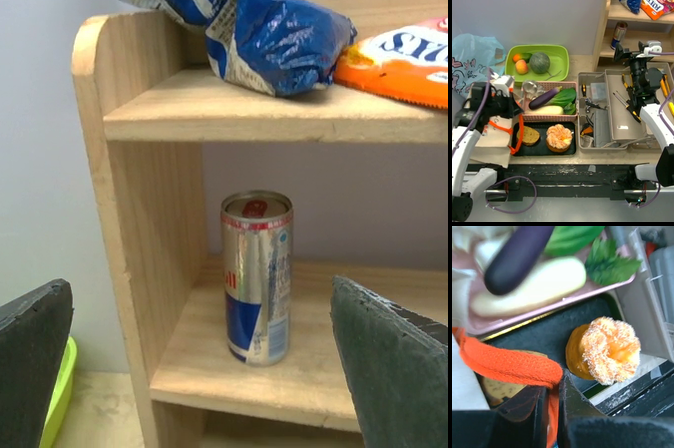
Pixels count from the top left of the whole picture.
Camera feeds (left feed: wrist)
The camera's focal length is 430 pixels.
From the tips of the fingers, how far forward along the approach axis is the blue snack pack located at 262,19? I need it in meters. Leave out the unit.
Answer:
0.164
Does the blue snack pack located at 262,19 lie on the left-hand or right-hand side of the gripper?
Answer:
right
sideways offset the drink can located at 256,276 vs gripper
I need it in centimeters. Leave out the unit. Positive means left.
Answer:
-3.9
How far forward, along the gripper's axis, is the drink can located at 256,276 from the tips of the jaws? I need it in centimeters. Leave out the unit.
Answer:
9.7
